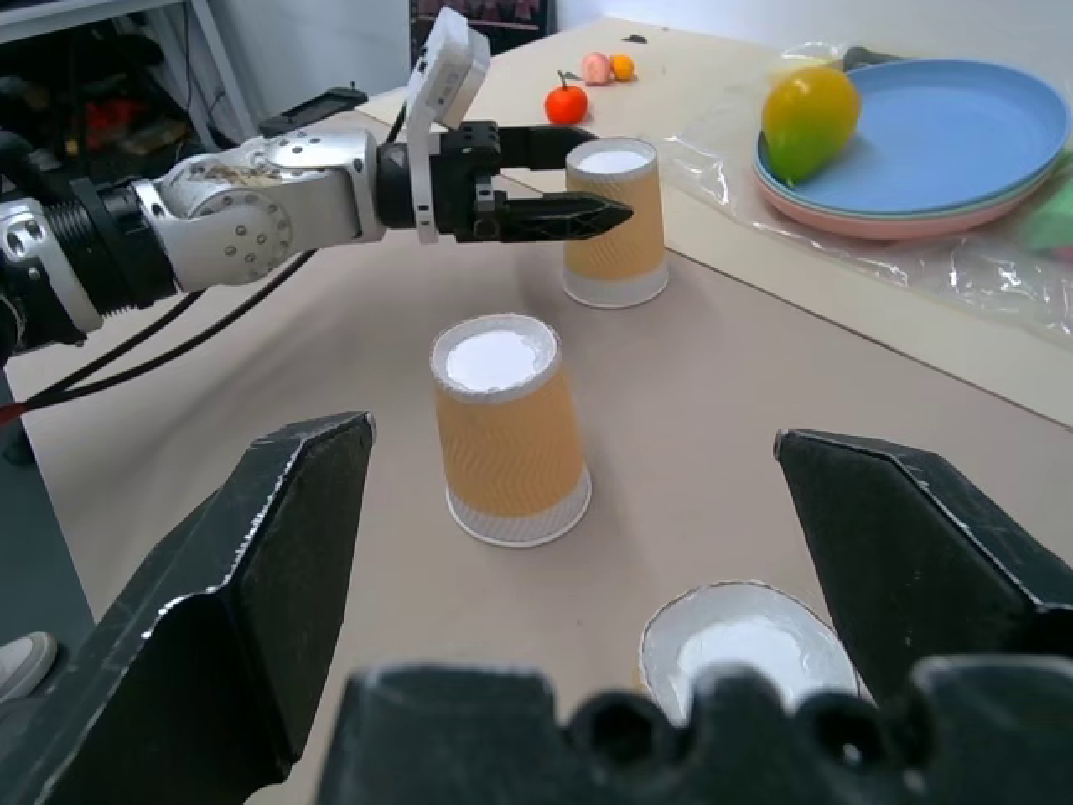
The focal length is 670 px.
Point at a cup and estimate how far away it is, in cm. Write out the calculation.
Pixel: (520, 485)
Endpoints: (479, 317), (531, 545)
Span in pixels = √((531 - 479)² + (545 - 317)²) = 234 px
Physical span ≈ 10.3 cm
Depth = focal length · physical span / span in pixels = 670 · 10.3 / 234 = 29.5 cm
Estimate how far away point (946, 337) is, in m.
0.372
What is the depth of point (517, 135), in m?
0.411
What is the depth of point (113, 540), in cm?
32.4
